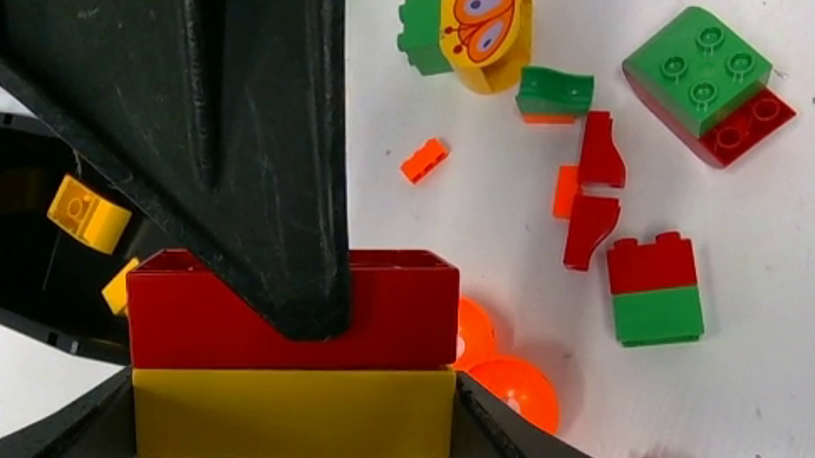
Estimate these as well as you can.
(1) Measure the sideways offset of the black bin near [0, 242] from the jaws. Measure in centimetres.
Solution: 21.1 left
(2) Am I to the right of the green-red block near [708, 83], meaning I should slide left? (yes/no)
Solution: No
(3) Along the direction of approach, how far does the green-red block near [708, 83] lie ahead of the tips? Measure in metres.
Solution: 0.147
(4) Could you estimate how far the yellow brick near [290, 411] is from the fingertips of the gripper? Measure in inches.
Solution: 0.8
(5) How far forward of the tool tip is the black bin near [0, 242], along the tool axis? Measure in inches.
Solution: 8.7
